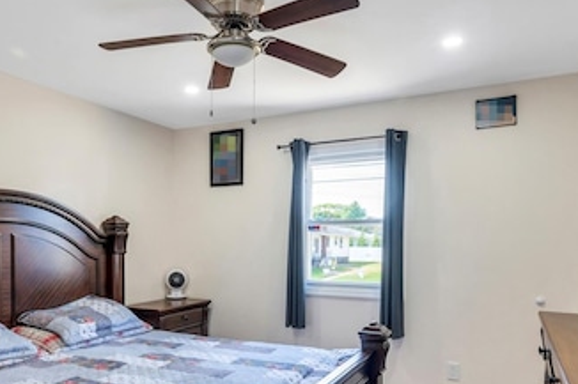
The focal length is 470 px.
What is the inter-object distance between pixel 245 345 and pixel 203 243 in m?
1.77

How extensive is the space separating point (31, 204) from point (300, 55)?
2.25 m

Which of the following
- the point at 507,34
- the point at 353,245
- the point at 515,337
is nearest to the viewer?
the point at 507,34

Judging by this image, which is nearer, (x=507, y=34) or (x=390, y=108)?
(x=507, y=34)

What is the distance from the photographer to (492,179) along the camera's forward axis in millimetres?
3582

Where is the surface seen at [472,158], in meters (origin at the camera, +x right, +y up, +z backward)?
(1.37, 0.23, -3.65)

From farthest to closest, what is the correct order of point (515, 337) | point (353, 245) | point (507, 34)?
1. point (353, 245)
2. point (515, 337)
3. point (507, 34)

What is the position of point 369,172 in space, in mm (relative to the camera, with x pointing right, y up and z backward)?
(676, 141, -4071)

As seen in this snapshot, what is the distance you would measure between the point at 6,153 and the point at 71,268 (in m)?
0.96

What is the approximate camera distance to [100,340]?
3.07 m

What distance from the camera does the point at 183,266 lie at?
4714 millimetres

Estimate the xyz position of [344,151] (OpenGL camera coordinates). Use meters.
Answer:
(0.47, 0.33, -4.12)

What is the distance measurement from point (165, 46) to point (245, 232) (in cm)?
207

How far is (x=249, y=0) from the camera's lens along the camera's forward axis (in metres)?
2.22

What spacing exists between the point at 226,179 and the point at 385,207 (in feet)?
5.28

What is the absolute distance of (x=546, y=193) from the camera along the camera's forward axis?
11.2 ft

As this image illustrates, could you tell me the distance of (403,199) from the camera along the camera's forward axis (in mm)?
3766

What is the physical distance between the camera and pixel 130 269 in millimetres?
4153

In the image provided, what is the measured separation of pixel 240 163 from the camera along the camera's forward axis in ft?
14.7

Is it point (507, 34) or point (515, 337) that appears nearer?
point (507, 34)

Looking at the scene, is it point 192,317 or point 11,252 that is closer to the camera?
point 11,252

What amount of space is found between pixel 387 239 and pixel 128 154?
95.8 inches

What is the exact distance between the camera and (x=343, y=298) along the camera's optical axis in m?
3.98
